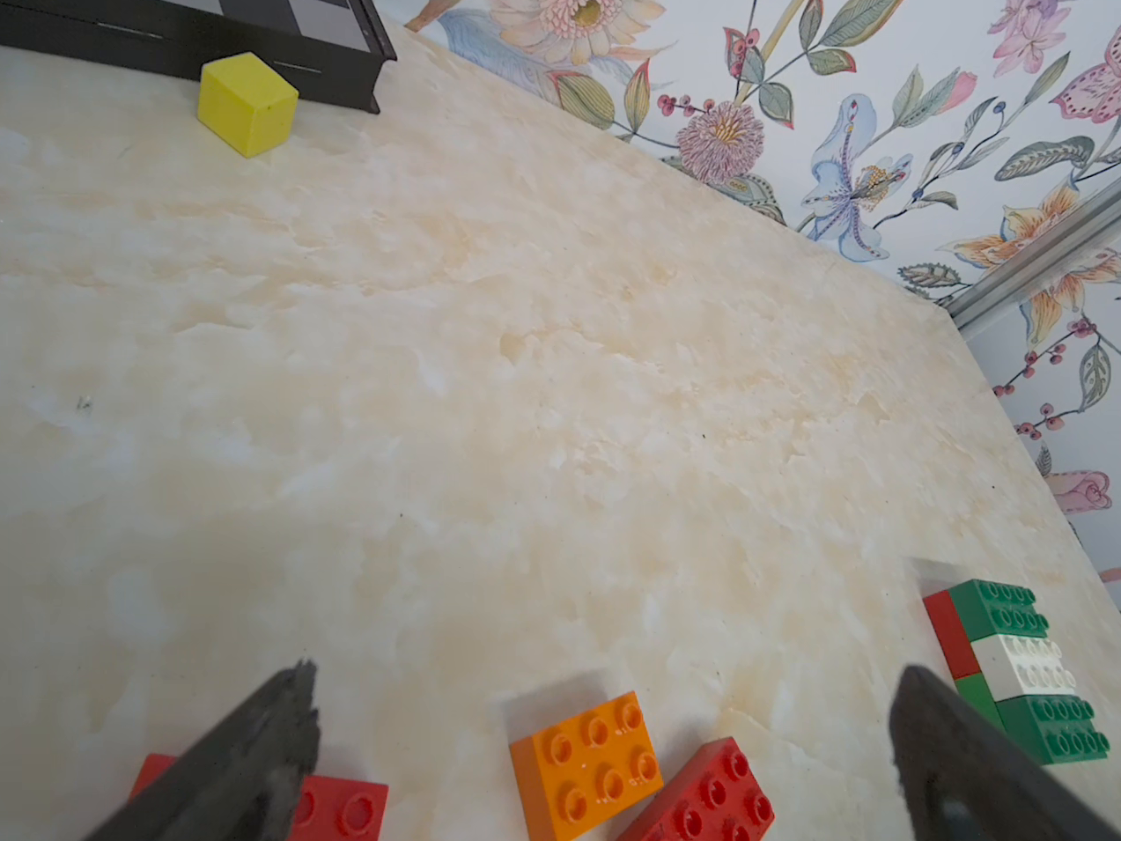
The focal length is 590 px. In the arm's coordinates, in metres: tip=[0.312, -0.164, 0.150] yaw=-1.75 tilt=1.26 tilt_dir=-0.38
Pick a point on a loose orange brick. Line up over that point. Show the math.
Loose orange brick: at (583, 766)
Where the gripper would land: (385, 808)
Gap right in the image ~ 0.066 m
Gap up in the image ~ 0.016 m
Image right, in the arm's axes = (cos(yaw), sin(yaw)) = (cos(-1.75), sin(-1.75)) = (-0.178, -0.984)
Image up, in the arm's axes = (-sin(yaw), cos(yaw)) = (0.984, -0.178)
Move = gap right * image right + gap up * image up = 0.066 * (-0.178, -0.984) + 0.016 * (0.984, -0.178) = (0.004, -0.068) m
New position = tip + move = (0.312, -0.164) + (0.004, -0.068) = (0.316, -0.232) m
Distance to move = sqrt(0.004**2 + (-0.068)**2) = 0.068 m
Lined up to begin with (within 0.02 m)? 0.068 >= 0.02, so no
